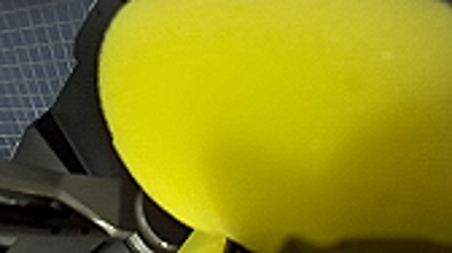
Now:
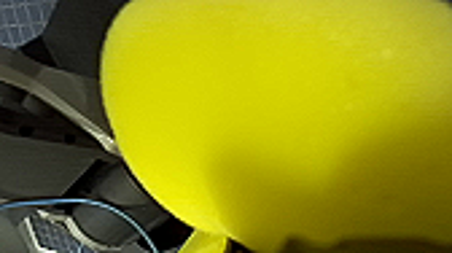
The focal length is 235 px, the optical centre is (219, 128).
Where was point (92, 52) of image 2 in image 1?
[95, 128]
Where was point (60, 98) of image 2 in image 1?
[77, 202]
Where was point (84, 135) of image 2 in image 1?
[96, 228]
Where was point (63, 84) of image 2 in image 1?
[78, 189]
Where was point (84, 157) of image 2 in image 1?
[96, 243]
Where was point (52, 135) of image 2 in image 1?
[73, 233]
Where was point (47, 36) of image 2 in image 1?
[55, 112]
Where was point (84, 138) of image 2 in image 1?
[96, 230]
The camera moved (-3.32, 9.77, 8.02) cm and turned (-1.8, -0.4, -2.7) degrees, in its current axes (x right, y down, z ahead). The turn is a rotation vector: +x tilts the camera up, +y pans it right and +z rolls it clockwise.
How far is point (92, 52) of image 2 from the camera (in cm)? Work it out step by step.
Match in image 1: (95, 128)
Lens distortion: small
With the camera's turn undone = (95, 128) rotated by (1.8, 0.4, 2.7) degrees = (97, 115)
Parallax in y = 115 - 52 = 63 px
Pixels from centre = 115 - 128 = -13 px
Depth = (focal length * move down - pixels from centre * move ahead) / parallax = (235 * 9.77 - (-13) * 8.02) / 63 = (2295.95 - (-104.26)) / 63 = 2400.21 / 63 = 38.1 cm
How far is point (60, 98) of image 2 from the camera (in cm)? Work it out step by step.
Match in image 1: (77, 202)
Lens distortion: small
With the camera's turn undone = (77, 202) rotated by (1.8, 0.4, 2.7) degrees = (77, 187)
Parallax in y = 187 - 98 = 89 px
Pixels from centre = 187 - 128 = 59 px
Depth = (focal length * move down - pixels from centre * move ahead) / parallax = (235 * 9.77 - 59 * 8.02) / 89 = (2295.95 - 473.18) / 89 = 1822.77 / 89 = 20.5 cm
